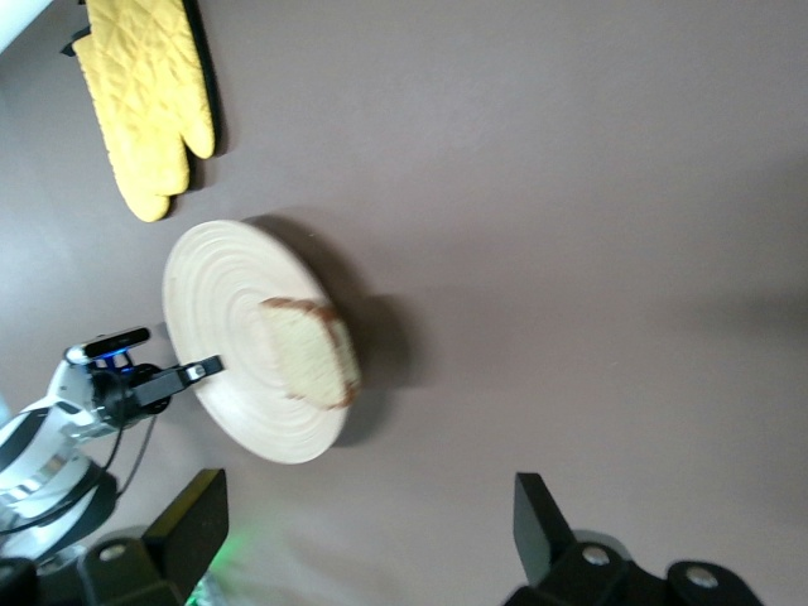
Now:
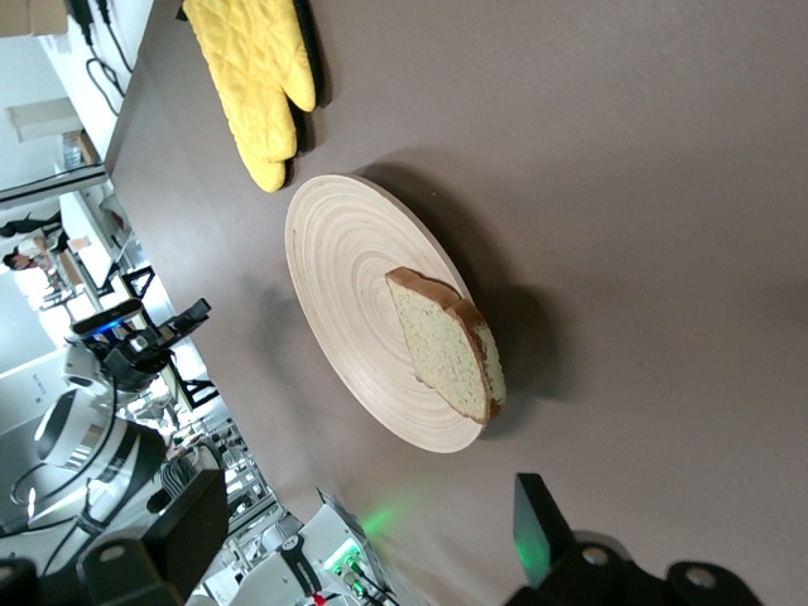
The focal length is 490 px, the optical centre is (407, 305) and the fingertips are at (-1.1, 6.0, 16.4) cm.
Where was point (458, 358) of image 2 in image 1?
[318, 354]
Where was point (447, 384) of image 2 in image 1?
[311, 386]
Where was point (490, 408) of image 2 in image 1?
[345, 390]
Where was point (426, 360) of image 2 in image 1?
[293, 372]
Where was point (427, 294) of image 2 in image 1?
[293, 308]
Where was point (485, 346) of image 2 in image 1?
[339, 336]
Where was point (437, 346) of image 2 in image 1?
[301, 351]
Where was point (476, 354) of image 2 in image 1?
[331, 343]
